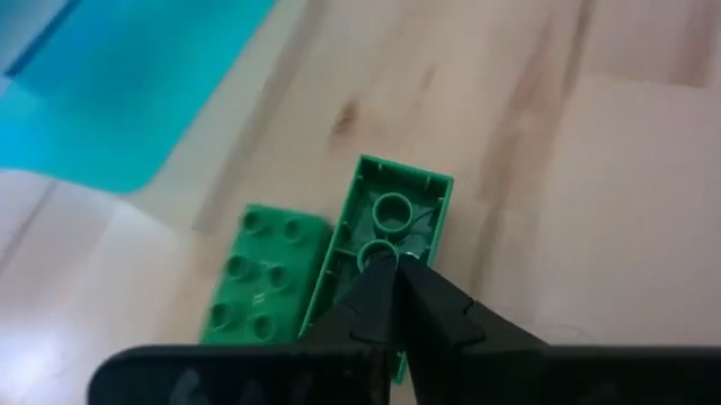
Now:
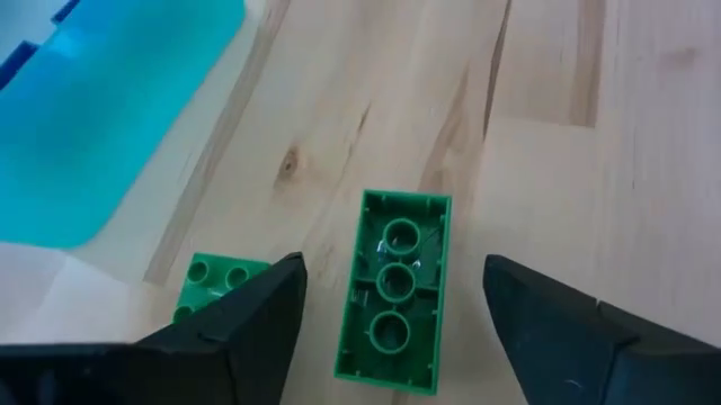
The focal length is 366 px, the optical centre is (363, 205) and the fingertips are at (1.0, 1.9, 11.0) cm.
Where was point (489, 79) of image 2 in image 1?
[575, 33]
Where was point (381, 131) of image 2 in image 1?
[448, 87]
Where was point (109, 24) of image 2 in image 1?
out of view
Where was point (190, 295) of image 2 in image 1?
[245, 244]
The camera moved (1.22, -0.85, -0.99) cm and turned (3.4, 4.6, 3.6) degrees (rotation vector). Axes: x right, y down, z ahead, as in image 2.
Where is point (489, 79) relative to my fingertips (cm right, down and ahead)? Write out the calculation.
Same point in image 1: (575, 33)
Lens distortion: small
Without the rotation = (575, 33) rotated by (-3.4, -4.6, -3.6) degrees = (523, 54)
Parallax in x = 523 - 489 = 34 px
Pixels from centre = 523 - 363 = 160 px
Depth = (focal length · move right - pixels from centre · move ahead) / parallax = (366 · 1.22 - 160 · (-0.99)) / 34 = (446.52 - (-158.4)) / 34 = 604.92 / 34 = 17.8 cm
Right of the camera = (x - centre x) · depth / focal length = (489 - 363) · 17.8 / 366 = 6.1 cm
Down from the camera = (y - centre y) · depth / focal length = (79 - 205) · 17.8 / 366 = -6.1 cm
Offset = (right, down, depth) - fingertips = (6.1, -6.1, 17.8) - (1.0, 1.9, 11.0) = (5.1, -8.0, 6.8) cm
If I closed now, would that point be between the fingertips? no
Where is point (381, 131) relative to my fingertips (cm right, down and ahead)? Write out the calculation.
Same point in image 1: (448, 87)
Lens distortion: small
Without the rotation = (448, 87) rotated by (-3.4, -4.6, -3.6) degrees = (410, 108)
Parallax in x = 410 - 381 = 29 px
Pixels from centre = 410 - 363 = 47 px
Depth = (focal length · move right - pixels from centre · move ahead) / parallax = (366 · 1.22 - 47 · (-0.99)) / 29 = (446.52 - (-46.53)) / 29 = 493.05 / 29 = 17.0 cm
Right of the camera = (x - centre x) · depth / focal length = (381 - 363) · 17.0 / 366 = 0.8 cm
Down from the camera = (y - centre y) · depth / focal length = (131 - 205) · 17.0 / 366 = -3.4 cm
Offset = (right, down, depth) - fingertips = (0.8, -3.4, 17.0) - (1.0, 1.9, 11.0) = (-0.2, -5.3, 6.0) cm
If I closed now, would that point be between the fingertips? no
